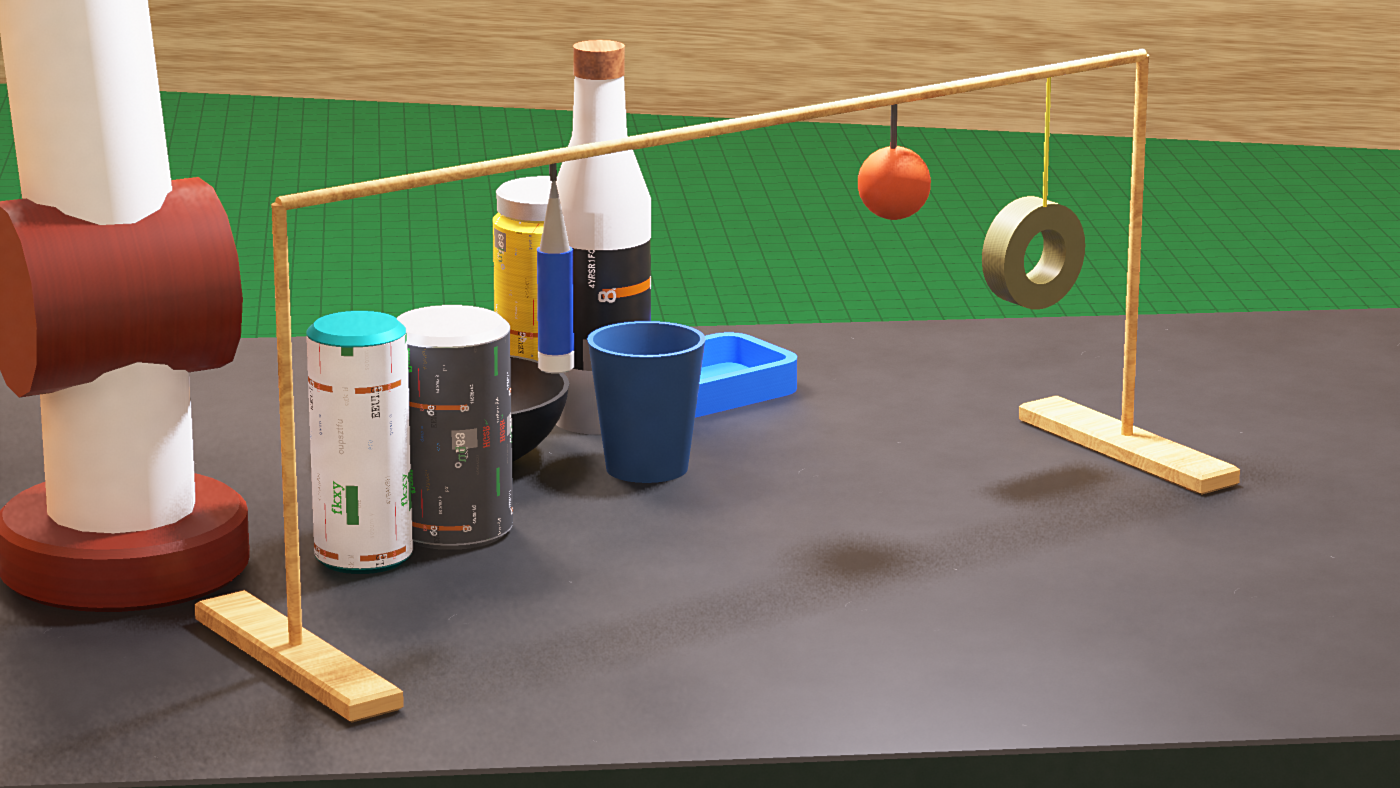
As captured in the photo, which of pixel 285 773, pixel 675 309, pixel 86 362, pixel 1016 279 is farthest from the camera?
pixel 675 309

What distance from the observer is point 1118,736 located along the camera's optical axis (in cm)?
167.2

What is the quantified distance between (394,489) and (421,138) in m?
3.713

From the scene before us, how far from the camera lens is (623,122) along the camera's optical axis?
2.053 metres

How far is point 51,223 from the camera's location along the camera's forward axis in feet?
5.844

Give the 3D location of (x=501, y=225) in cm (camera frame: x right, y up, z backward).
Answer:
(-12.2, 10.3, -213.7)

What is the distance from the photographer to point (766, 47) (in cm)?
561.8

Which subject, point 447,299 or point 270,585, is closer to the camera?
point 270,585

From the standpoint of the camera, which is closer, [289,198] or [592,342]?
[289,198]

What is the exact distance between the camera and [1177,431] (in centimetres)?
209.7

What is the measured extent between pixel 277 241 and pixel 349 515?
8.88 inches

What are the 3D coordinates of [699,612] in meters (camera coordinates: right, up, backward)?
(0.000, -0.114, -1.821)

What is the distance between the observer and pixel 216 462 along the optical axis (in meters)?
2.042

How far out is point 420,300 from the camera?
15.414 feet

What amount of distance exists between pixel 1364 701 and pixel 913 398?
1.660 ft

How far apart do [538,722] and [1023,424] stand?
522mm

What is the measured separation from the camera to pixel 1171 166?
5377mm

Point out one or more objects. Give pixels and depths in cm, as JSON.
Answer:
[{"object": "bottle", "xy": [602, 223], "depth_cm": 204.8}, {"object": "cup", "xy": [646, 397], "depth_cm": 198.6}]
